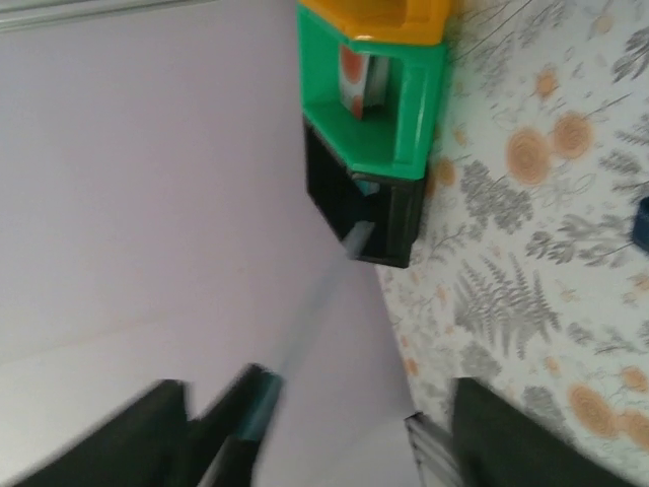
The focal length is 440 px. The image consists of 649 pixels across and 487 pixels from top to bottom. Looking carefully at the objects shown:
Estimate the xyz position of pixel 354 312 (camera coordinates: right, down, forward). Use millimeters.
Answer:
(47, 110, 693)

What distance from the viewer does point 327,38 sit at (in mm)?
461

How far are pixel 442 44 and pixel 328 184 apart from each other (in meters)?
0.274

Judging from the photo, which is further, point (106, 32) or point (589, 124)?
point (106, 32)

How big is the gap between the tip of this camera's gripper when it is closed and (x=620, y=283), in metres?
0.258

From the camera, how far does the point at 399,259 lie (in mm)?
482

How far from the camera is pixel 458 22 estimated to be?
0.341m

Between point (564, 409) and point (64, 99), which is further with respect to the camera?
point (64, 99)

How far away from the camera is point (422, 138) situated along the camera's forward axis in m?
0.381

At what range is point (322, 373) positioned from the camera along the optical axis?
676 millimetres

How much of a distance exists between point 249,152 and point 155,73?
0.567 ft

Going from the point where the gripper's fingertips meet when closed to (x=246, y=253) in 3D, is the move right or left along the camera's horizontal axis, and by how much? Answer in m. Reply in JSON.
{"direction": "left", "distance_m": 0.116}

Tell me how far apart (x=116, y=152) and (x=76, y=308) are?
222mm

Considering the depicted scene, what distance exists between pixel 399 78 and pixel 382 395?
0.488 meters

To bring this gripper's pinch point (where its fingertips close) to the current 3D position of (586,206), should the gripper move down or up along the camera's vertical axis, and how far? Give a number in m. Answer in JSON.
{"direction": "up", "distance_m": 0.058}

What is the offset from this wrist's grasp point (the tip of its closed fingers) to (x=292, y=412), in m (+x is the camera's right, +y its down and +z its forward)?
(-0.049, 0.224, 0.566)

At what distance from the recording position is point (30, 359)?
56.4cm

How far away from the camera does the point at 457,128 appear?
0.382 metres

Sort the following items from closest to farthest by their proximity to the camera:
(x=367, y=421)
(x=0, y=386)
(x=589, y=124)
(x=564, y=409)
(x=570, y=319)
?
1. (x=589, y=124)
2. (x=570, y=319)
3. (x=564, y=409)
4. (x=0, y=386)
5. (x=367, y=421)

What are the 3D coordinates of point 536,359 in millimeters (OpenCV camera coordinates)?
(179, 98, 369)

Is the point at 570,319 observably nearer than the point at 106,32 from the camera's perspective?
Yes

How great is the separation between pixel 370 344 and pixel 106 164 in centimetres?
47.5

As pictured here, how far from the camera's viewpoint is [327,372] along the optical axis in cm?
67.8

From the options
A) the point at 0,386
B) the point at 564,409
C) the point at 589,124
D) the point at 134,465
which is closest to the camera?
the point at 134,465

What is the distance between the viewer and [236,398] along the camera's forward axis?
0.118m

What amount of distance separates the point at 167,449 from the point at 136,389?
1.893 feet

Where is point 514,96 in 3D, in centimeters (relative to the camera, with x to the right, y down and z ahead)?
(13.4, -10.4, 31.0)
